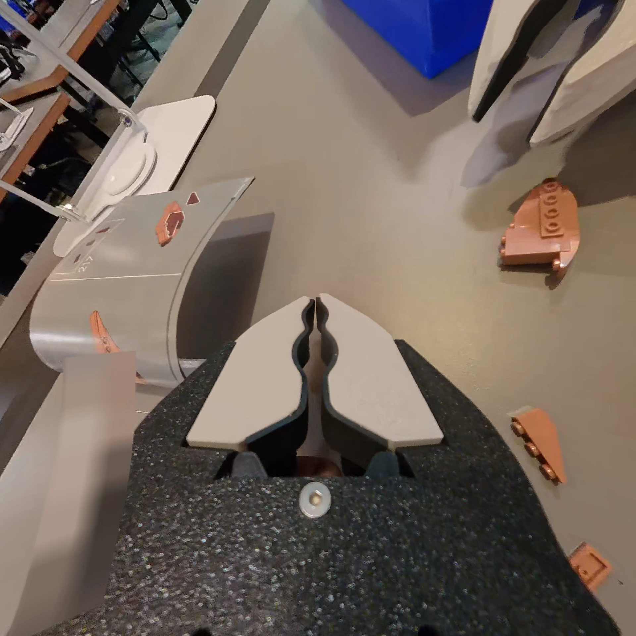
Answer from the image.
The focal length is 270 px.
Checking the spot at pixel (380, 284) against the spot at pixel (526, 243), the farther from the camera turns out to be the spot at pixel (380, 284).
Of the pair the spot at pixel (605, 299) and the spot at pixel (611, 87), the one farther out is the spot at pixel (605, 299).
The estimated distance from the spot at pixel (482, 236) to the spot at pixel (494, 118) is 8.3 cm.
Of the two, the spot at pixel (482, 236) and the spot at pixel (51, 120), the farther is the spot at pixel (51, 120).
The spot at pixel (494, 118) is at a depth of 16.3 cm.
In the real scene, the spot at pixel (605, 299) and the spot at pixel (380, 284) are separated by 9.6 cm, point to point.
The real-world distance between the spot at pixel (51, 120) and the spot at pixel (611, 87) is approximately 166.9 cm.
